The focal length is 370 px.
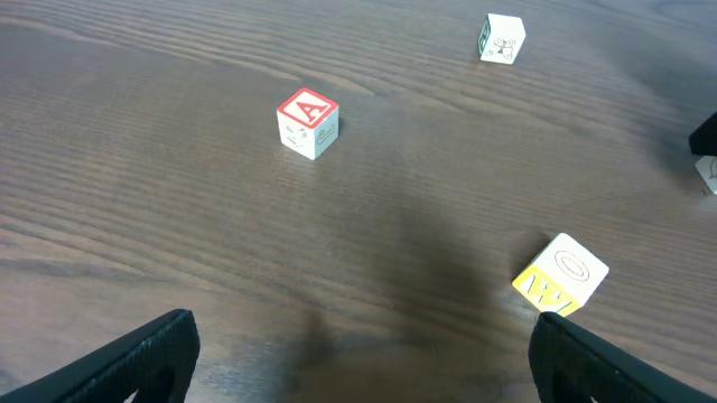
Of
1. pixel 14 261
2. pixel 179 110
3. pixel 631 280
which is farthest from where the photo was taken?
pixel 179 110

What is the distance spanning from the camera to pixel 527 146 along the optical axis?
0.275 m

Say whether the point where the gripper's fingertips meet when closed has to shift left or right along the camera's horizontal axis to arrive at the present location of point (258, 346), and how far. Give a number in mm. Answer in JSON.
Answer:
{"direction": "left", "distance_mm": 51}

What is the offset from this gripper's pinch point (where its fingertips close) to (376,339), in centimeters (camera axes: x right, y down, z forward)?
(0.9, 3.7, 9.3)

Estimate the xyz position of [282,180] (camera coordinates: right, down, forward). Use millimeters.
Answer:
(-52, -14, 239)

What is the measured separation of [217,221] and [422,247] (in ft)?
0.408

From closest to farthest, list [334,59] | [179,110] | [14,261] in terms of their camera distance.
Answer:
[14,261] < [179,110] < [334,59]

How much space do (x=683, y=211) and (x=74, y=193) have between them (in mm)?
405

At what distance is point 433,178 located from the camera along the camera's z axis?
25.0cm

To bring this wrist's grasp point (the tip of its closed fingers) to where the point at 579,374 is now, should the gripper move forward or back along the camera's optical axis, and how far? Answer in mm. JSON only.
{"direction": "back", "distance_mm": 21}

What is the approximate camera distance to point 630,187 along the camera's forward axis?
0.855 ft

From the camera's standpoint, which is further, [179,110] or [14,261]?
[179,110]

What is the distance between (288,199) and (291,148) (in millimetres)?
42

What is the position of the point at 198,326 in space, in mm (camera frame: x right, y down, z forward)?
(-83, 63, 184)

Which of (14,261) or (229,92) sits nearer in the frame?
(14,261)

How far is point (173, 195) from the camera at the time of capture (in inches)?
8.89

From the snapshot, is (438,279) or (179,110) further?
(179,110)

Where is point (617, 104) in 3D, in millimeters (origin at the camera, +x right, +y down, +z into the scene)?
(222, -85, 312)

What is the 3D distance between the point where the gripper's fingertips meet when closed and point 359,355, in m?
0.098

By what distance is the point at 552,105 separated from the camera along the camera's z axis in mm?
304

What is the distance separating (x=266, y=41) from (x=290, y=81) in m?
0.058

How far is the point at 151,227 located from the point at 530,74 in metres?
0.325

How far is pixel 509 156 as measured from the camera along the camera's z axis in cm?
26.8

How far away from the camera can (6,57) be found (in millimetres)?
282

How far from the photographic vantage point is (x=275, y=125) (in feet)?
0.869

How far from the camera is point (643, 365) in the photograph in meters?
0.066

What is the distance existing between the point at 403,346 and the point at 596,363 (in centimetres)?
12.8
